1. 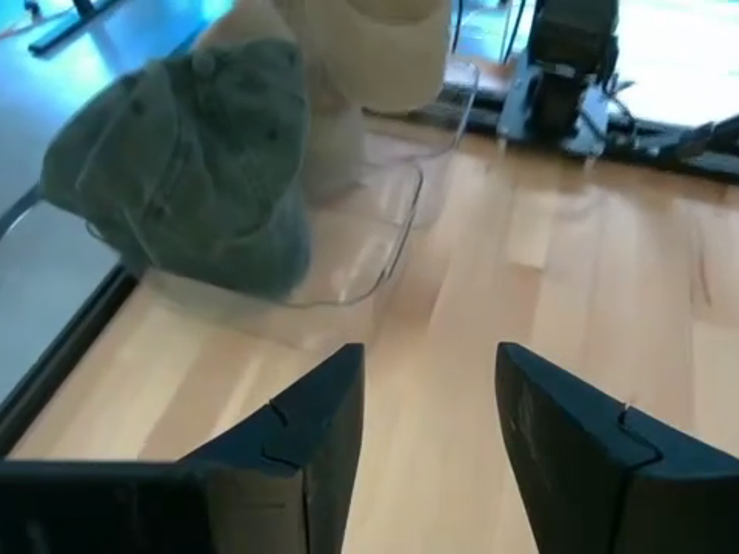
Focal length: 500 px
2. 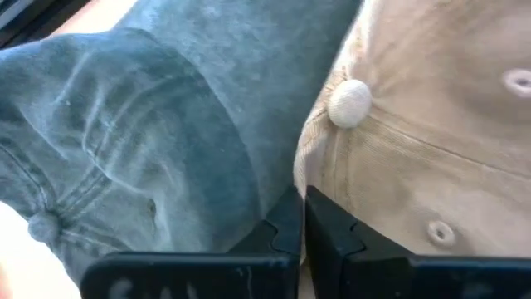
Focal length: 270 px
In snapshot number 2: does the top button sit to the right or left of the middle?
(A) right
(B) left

A

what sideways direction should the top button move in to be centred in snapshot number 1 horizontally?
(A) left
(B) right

B

